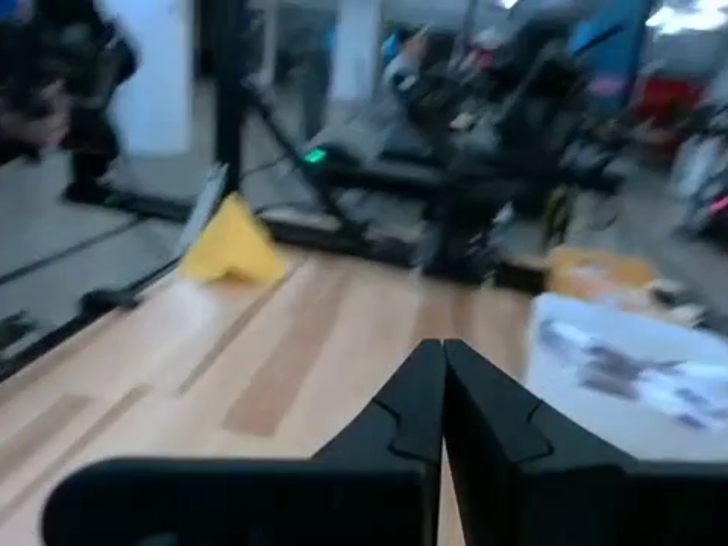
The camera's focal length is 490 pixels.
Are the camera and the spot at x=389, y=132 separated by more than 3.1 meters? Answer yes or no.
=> No
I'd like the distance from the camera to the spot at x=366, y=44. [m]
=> 4.332 meters
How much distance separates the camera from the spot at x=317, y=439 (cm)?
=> 40.4 centimeters
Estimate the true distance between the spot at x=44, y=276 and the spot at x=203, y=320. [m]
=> 2.204 meters
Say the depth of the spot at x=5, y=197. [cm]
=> 315.4 centimeters
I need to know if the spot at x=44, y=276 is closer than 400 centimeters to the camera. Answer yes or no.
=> Yes
